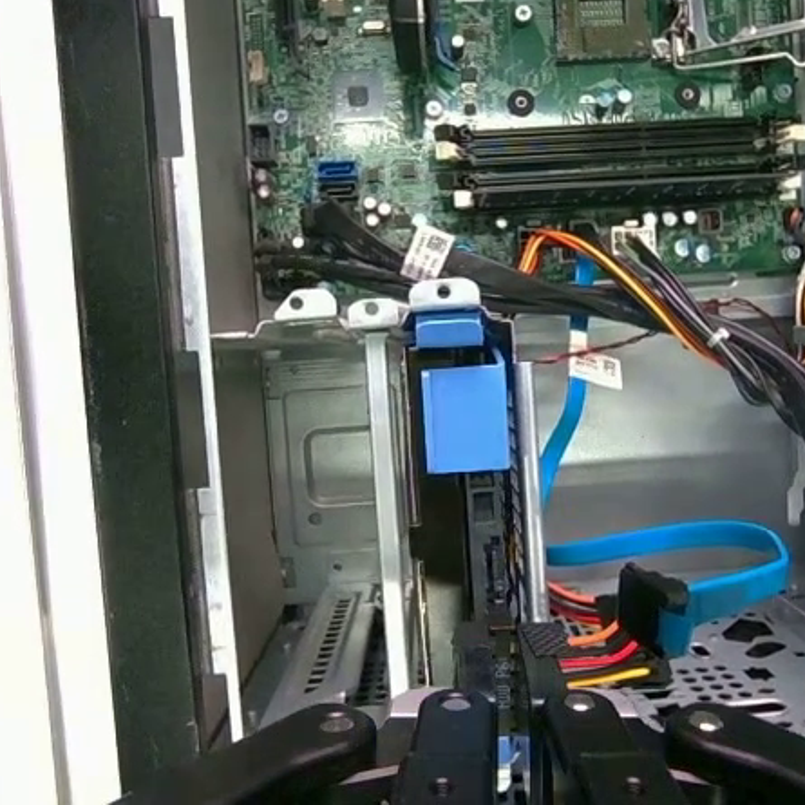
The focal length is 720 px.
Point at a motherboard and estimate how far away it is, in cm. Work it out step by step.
Position in the image: (485, 89)
Edges: (248, 105), (795, 105)
Apparent size = 795 - 248 = 547 px
Real size ≈ 24.4 cm
Depth = focal length × real size / apparent size = 720 × 24.4 / 547 = 32.1 cm
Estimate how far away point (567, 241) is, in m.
0.284
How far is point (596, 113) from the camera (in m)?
0.318
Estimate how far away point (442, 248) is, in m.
0.244
